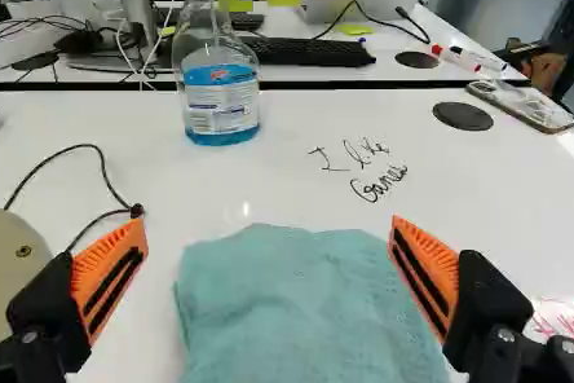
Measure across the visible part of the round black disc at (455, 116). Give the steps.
Actual size ≈ 8.9 cm
Endpoints: (435, 116), (489, 116)
Size in the image = 489 − 435 = 54 px
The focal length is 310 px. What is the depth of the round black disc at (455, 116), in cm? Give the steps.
Distance from the camera = focal length × actual size / size in the image = 310 × 8.9 / 54 = 51.1 cm
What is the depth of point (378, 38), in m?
0.774
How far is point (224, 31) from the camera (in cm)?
36.0
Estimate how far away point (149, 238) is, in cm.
31.0
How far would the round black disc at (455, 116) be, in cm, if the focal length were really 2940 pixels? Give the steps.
Distance from the camera = focal length × actual size / size in the image = 2940 × 8.9 / 54 = 484.6 cm
